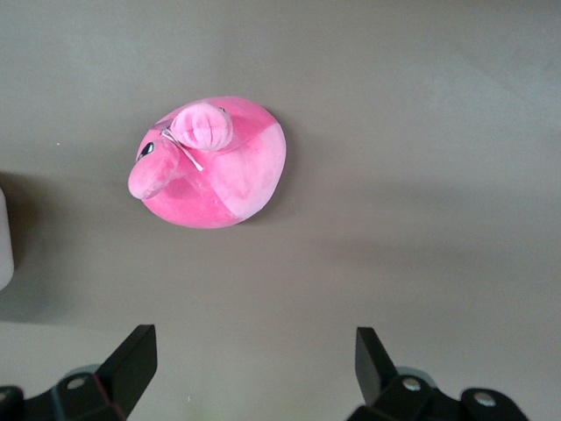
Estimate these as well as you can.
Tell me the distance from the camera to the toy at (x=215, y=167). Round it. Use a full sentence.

Measured from the camera, the toy at (x=215, y=167) is 34 cm away.

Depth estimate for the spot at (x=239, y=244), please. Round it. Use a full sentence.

The distance from the camera to the spot at (x=239, y=244) is 52 cm.

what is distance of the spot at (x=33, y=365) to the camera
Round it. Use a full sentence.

Seen from the camera, the spot at (x=33, y=365) lies at a depth of 59 cm.

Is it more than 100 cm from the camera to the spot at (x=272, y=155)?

No

